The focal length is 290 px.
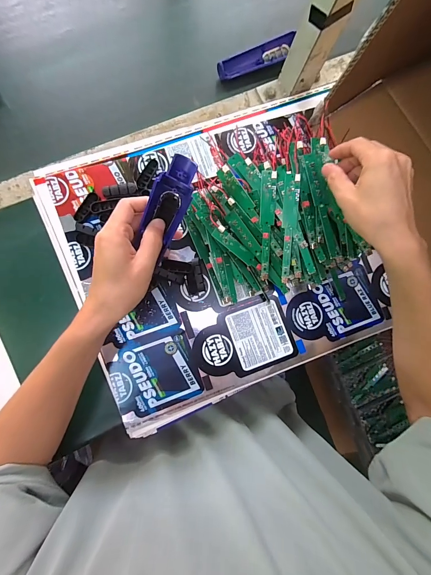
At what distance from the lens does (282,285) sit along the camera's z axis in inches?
16.38

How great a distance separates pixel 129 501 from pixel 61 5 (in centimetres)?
71.6

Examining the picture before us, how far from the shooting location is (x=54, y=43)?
45.4 centimetres

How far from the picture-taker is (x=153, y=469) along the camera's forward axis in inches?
14.49

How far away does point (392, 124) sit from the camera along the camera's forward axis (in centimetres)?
50.4

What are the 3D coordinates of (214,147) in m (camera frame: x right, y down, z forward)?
(-0.001, -0.214, 0.441)

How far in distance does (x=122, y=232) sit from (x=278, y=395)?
1.536 feet

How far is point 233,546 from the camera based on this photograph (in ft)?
0.791

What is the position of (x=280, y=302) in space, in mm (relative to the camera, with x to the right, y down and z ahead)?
(97, 22, 428)

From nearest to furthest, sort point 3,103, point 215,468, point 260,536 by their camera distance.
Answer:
point 260,536, point 215,468, point 3,103

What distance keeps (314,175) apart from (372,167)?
0.096 m

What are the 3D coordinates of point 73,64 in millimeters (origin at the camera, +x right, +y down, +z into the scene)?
(-227, -356, 462)

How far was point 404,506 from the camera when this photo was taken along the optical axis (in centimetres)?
27.0

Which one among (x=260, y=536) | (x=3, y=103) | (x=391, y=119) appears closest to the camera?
(x=260, y=536)

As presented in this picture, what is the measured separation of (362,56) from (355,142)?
0.353 ft

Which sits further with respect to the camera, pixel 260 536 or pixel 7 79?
pixel 7 79

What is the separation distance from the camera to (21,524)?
0.880 feet

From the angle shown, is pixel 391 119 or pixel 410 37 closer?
pixel 410 37

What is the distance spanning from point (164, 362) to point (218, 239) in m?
0.186

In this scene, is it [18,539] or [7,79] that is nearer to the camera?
[18,539]

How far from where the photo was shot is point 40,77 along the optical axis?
0.449 m

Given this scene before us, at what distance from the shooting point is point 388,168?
0.285 metres

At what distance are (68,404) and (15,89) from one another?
46.4cm
